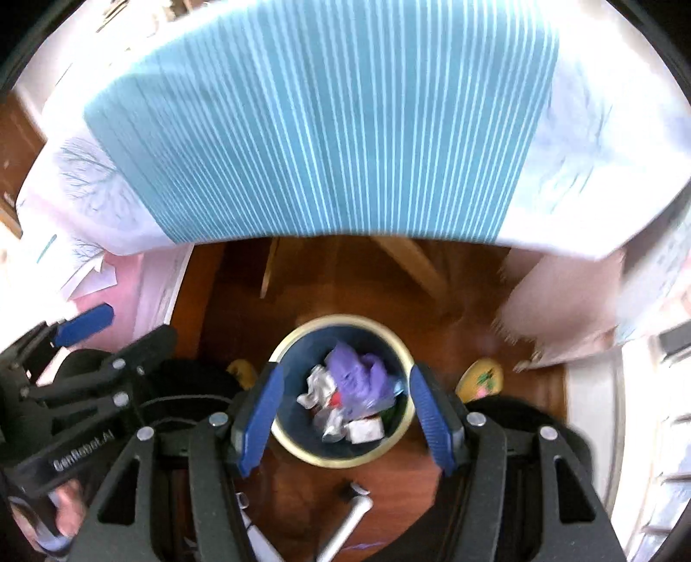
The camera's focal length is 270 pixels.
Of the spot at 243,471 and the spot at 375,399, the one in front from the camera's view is the spot at 243,471.
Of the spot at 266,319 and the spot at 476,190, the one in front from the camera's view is the spot at 476,190.
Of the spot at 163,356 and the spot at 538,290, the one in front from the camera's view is the spot at 163,356.
